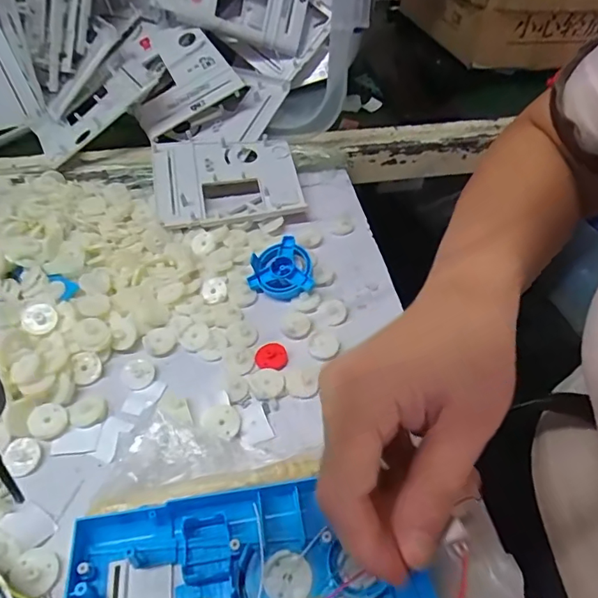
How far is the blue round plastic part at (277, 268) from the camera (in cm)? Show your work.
Edges: (247, 279), (314, 279)
Actual size ≈ 5.6 cm
Size in pixels = 314 - 247 = 67 px
Focal length ≈ 490 px
Distance from the camera = focal length × actual size / size in pixels = 490 × 5.6 / 67 = 41.0 cm
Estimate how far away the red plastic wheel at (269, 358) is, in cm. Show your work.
Edges: (254, 357), (288, 357)
Actual size ≈ 2.5 cm
Size in pixels = 288 - 254 = 34 px
Distance from the camera = focal length × actual size / size in pixels = 490 × 2.5 / 34 = 36.0 cm
